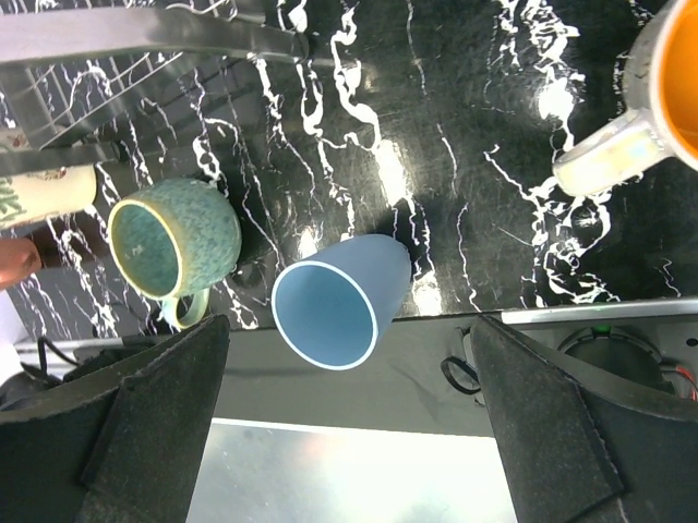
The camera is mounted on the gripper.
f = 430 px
Taken left-right from the claw, the orange-lined mug is located 11.5 cm to the right.
The along-axis distance from the fingertips to the orange-lined mug works out to 5.8 cm.
